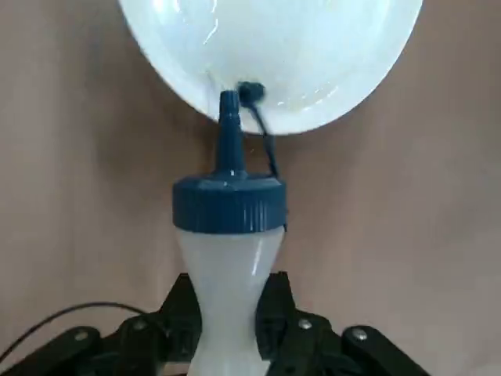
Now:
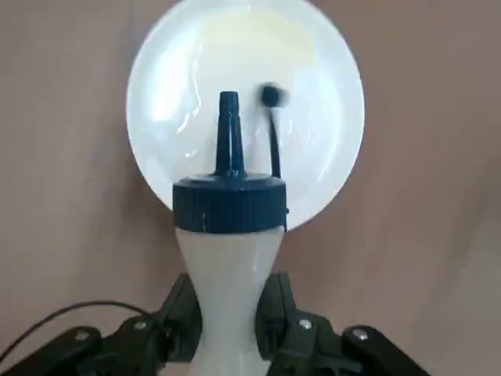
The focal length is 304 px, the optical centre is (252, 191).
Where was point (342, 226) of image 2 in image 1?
[398, 104]
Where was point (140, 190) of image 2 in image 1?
[156, 91]
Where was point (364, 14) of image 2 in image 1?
out of view
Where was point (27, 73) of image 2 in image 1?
out of view
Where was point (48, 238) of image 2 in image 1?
[66, 164]
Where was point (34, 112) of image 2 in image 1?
out of view
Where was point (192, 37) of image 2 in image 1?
out of view
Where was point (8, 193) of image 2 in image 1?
[3, 116]
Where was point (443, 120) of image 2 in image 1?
out of view
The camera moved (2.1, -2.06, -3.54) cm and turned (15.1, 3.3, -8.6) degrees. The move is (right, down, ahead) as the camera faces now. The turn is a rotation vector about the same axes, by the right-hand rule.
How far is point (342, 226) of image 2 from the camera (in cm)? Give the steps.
Match in image 1: (398, 104)
Lens distortion: small
Without the rotation = (398, 104) rotated by (-15.1, -3.3, 8.6) degrees = (378, 207)
Parallax in x = 378 - 342 = 36 px
Pixels from centre = 378 - 252 = 126 px
Depth = (focal length · move right - pixels from centre · move ahead) / parallax = (304 · 2.1 - 126 · (-3.54)) / 36 = (638.4 - (-446.04)) / 36 = 1084.44 / 36 = 30.1 cm
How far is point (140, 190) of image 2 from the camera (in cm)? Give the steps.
Match in image 1: (156, 91)
Lens distortion: small
Without the rotation = (156, 91) rotated by (-15.1, -3.3, 8.6) degrees = (152, 159)
Parallax in y = 159 - 190 = -31 px
Pixels from centre = 159 - 191 = -32 px
Depth = (focal length · move down - pixels from centre · move ahead) / parallax = (304 · (-2.06) - (-32) · (-3.54)) / (-31) = (-626.24 - 113.28) / (-31) = -739.52 / (-31) = 23.9 cm
